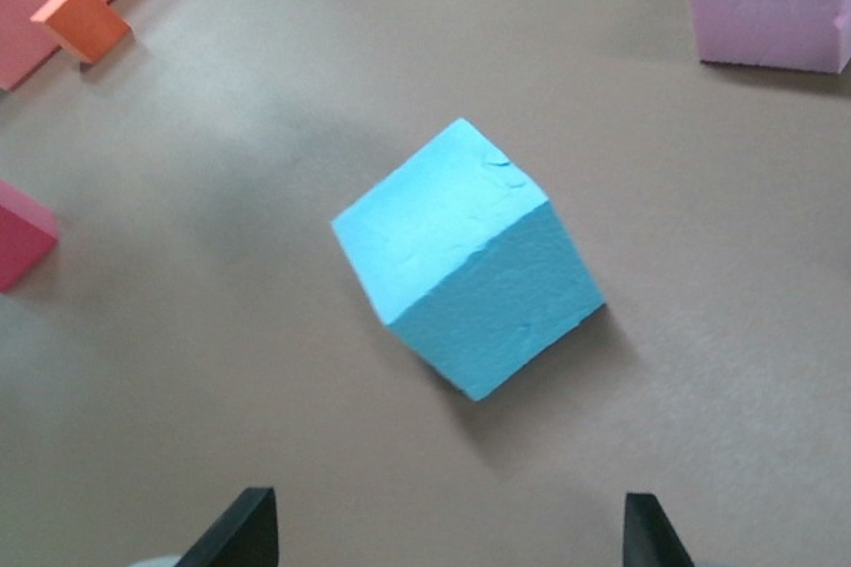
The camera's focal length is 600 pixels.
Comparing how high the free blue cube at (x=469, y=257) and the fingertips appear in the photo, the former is higher.
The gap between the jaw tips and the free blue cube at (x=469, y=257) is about 6.9 cm.
